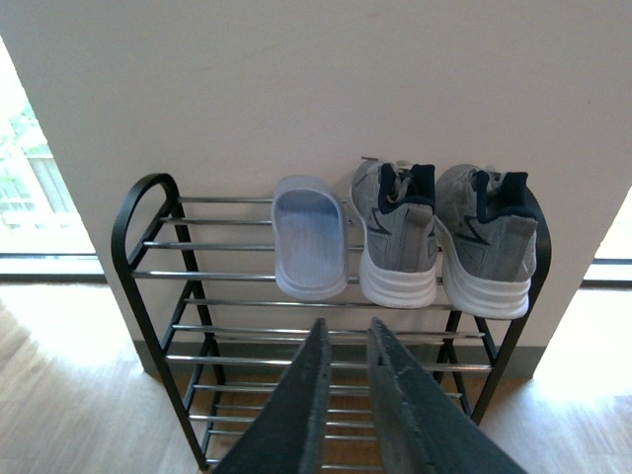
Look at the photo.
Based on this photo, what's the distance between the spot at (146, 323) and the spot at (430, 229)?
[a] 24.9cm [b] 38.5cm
[b] 38.5cm

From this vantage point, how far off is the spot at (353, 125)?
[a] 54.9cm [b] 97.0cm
[a] 54.9cm

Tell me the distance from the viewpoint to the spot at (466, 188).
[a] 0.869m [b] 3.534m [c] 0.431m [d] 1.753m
[c] 0.431m

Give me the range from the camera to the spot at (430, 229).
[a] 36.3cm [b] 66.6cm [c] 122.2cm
[a] 36.3cm

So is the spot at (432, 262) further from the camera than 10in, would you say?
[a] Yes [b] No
[a] Yes

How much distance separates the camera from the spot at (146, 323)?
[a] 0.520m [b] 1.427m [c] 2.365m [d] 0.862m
[a] 0.520m

